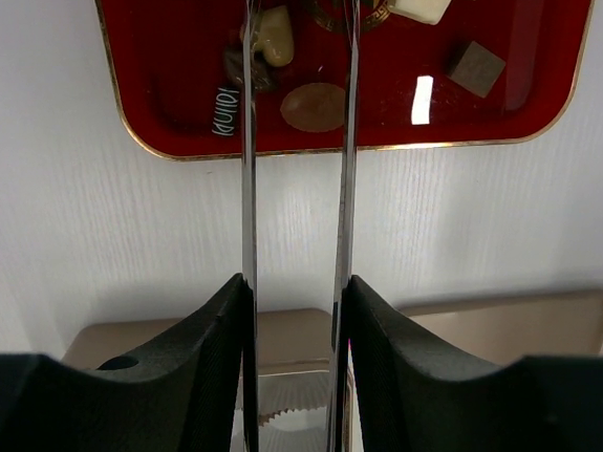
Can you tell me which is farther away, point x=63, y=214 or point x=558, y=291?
point x=558, y=291
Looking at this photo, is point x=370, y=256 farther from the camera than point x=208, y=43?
yes
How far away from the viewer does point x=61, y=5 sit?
20.7 centimeters
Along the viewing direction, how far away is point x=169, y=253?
26.2 centimeters
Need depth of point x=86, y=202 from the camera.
24.5 centimeters
